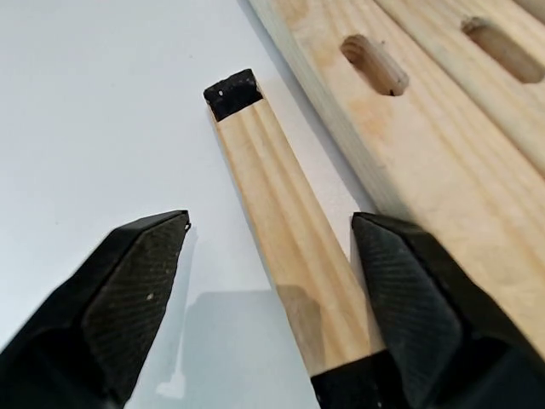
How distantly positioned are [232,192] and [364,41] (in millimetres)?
74

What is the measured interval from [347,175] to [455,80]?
44 mm

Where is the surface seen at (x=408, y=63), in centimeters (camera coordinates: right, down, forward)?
(4.6, -5.0, 8.7)

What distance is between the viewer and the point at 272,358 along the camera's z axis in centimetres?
8.3

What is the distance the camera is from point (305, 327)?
76 millimetres

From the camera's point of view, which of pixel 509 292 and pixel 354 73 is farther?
pixel 354 73

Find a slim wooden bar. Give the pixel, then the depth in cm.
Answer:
[272,205], 9.1 cm

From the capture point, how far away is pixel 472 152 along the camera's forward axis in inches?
2.99

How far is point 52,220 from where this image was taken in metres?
0.115

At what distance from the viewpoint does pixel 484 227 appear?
70 mm

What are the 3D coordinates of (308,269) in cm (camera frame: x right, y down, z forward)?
(1.2, 1.9, 8.2)

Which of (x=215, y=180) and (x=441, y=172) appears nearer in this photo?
(x=441, y=172)

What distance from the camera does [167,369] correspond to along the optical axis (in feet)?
0.287

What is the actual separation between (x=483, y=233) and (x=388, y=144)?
3.5cm

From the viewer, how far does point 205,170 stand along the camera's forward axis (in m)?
0.111

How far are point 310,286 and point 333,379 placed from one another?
0.081 feet

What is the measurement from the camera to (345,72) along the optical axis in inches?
3.50

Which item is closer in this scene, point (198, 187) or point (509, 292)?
point (509, 292)
